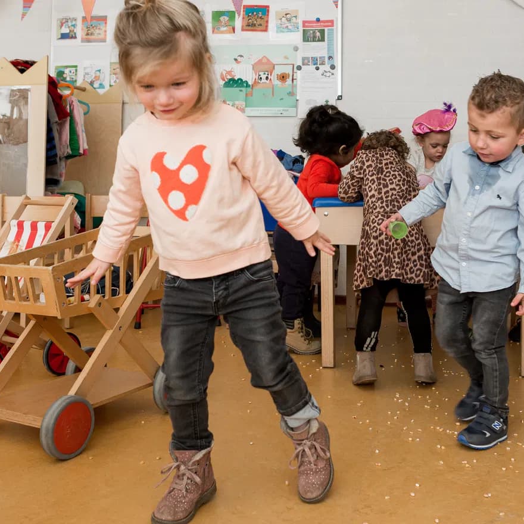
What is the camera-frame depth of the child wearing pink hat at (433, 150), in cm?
318.0
